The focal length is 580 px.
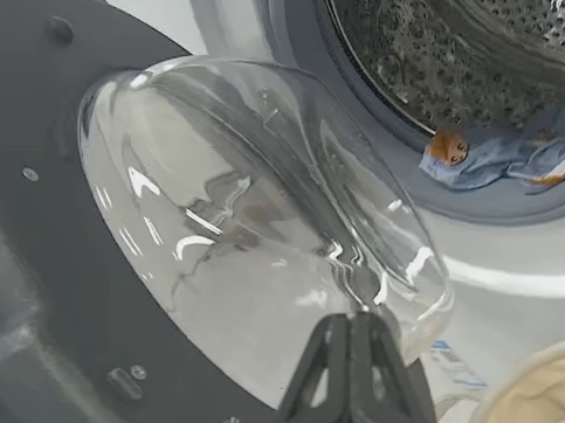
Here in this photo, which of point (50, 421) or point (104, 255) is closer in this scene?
point (50, 421)

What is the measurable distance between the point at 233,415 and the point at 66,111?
184 mm

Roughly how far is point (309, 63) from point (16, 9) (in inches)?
10.51

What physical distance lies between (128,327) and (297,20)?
36.2 centimetres

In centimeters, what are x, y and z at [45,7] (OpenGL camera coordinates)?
(-14.3, 12.3, -37.4)

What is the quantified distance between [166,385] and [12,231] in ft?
0.294

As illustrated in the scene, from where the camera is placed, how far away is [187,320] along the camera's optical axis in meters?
0.295

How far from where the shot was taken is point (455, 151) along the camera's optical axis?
58.3cm

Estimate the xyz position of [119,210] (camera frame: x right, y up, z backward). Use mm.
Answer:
(-81, 0, -302)

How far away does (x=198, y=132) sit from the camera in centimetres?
35.3

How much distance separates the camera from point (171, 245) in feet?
1.011

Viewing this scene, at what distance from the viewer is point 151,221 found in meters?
0.309

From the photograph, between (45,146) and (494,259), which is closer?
(45,146)

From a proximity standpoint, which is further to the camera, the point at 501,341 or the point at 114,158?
the point at 501,341

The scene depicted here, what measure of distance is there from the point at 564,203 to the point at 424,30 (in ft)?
1.287

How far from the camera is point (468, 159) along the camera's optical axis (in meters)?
0.561

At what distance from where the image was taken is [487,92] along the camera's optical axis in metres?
0.765

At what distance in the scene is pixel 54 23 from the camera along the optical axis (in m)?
0.370

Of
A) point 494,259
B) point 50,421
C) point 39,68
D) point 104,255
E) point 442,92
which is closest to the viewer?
point 50,421

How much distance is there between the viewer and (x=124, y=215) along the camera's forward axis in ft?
0.991

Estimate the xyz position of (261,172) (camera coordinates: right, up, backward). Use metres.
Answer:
(-0.013, 0.024, -0.360)

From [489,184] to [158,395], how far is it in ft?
1.312

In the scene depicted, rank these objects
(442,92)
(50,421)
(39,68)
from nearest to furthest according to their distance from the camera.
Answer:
1. (50,421)
2. (39,68)
3. (442,92)
